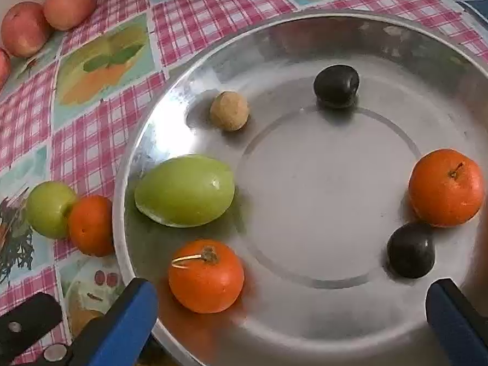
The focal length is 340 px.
### If the photo were rotated 360 degrees, which side would the steel plate at pixel (325, 336) end up on, right or left?
right

### Where would the steel plate at pixel (325, 336) land, top or bottom, once the image is given a quarter-turn counterclockwise?
top

